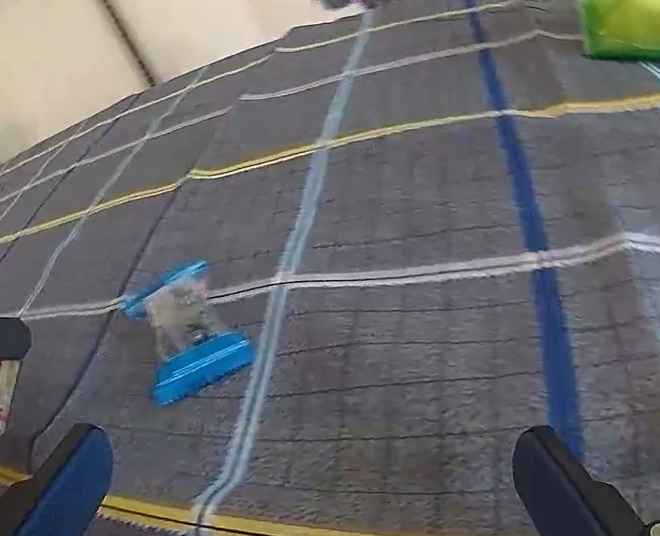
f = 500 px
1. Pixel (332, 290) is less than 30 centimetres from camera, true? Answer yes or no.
yes
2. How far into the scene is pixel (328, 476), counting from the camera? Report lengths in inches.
5.6
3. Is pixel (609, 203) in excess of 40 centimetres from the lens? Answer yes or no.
no
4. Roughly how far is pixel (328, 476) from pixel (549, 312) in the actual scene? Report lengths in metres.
0.089
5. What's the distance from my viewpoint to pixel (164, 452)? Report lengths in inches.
6.6
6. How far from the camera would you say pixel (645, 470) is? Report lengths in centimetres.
10.6
